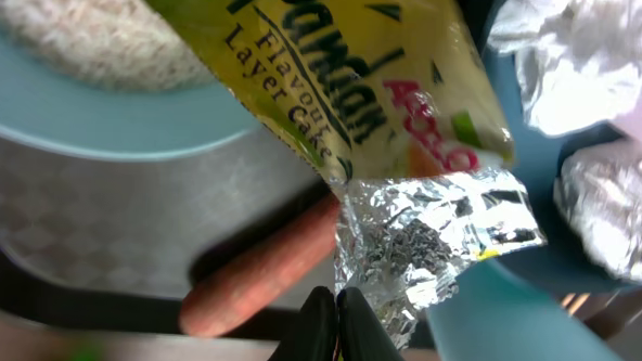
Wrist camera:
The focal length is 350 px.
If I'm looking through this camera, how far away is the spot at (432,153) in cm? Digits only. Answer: 7.8
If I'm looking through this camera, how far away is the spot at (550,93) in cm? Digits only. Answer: 12.6
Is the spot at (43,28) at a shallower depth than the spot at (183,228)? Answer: yep
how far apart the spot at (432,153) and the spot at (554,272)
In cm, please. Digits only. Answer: 12.8
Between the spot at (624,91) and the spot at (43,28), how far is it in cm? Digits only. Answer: 18.4
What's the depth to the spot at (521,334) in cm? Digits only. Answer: 14.6
